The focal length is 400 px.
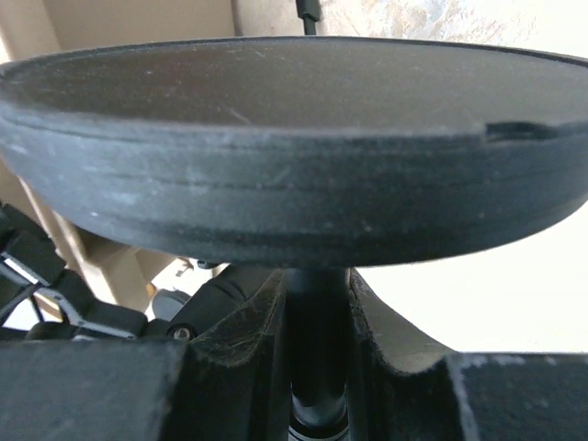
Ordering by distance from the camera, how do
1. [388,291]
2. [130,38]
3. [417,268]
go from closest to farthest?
[130,38], [417,268], [388,291]

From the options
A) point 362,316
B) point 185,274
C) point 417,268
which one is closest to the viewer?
point 362,316

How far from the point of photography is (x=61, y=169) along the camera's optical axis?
2.45 inches

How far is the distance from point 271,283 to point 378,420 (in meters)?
0.07

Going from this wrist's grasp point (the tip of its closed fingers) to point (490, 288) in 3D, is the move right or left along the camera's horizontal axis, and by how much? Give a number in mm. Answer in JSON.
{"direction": "right", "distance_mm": 139}

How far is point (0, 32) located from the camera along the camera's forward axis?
0.14 meters

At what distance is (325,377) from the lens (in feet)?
0.38

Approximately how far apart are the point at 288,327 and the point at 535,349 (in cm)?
28.2

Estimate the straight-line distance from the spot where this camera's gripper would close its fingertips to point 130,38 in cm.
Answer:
15.9

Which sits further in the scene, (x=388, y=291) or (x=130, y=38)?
(x=388, y=291)

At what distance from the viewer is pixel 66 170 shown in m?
0.06

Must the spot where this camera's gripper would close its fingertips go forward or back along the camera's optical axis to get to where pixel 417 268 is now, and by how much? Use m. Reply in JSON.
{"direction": "forward", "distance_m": 0.167}

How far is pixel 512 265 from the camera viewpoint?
0.27 metres

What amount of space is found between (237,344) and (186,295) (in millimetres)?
472

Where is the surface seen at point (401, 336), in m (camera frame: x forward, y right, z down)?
(0.081, 0.022, 0.024)

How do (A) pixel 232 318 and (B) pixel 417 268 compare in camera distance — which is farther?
(B) pixel 417 268

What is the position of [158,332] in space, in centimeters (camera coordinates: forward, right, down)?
(15.4, -5.1, 4.2)

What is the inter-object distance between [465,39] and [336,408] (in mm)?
203

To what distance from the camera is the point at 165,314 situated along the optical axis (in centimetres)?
55.0

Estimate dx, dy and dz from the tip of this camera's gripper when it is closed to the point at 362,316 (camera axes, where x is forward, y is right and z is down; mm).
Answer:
(-54, 7, -5)

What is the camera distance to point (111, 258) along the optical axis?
19.7 centimetres

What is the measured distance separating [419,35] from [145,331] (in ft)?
0.69

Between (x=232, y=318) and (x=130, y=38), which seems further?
(x=130, y=38)

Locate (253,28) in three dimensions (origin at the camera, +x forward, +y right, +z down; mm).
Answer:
(279, -28, -133)

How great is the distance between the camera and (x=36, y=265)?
0.422 ft

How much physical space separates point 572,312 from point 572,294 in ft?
0.05

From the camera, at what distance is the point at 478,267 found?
28.5cm
